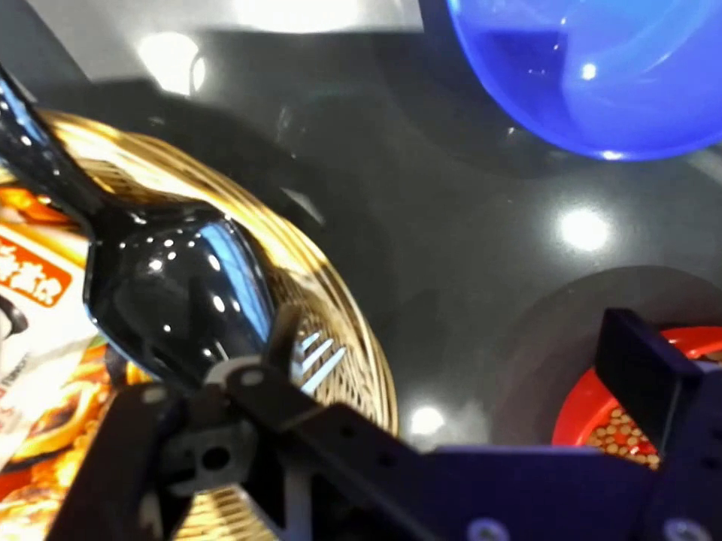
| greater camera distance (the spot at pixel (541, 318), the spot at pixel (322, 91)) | The spot at pixel (541, 318) |
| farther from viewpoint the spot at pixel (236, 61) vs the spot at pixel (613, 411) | The spot at pixel (613, 411) |
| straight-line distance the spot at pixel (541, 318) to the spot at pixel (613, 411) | 0.050m |
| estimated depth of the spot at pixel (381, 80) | 0.217m |
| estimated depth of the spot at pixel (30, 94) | 0.209m |
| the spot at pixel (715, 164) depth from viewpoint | 0.240m |
